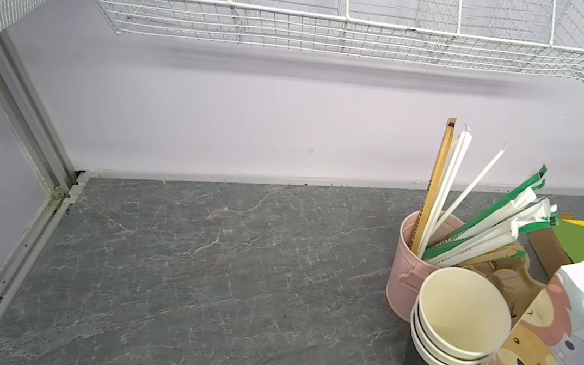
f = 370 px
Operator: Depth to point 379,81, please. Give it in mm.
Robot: 586 millimeters
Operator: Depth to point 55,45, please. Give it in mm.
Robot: 595 millimeters
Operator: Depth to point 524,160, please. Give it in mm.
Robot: 649 millimeters
